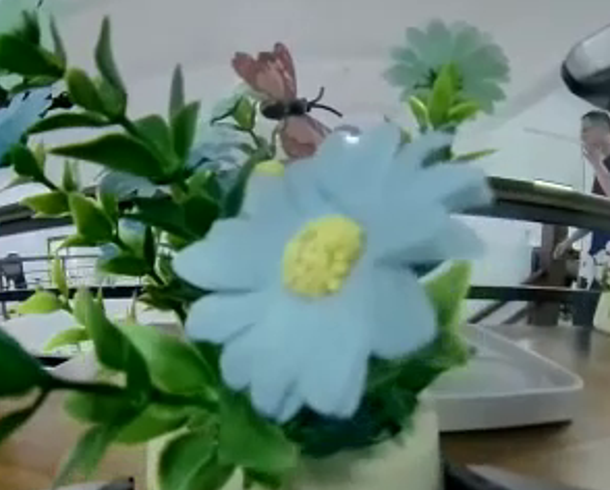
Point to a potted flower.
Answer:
(320, 256)

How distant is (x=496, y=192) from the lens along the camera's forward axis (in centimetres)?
61.0

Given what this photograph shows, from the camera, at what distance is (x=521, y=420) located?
0.178 meters

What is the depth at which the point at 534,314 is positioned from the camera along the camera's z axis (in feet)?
6.613

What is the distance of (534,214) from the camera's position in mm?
617

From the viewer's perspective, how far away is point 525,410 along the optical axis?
0.583 feet

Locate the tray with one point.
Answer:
(525, 383)

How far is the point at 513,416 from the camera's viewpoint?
17.8 cm
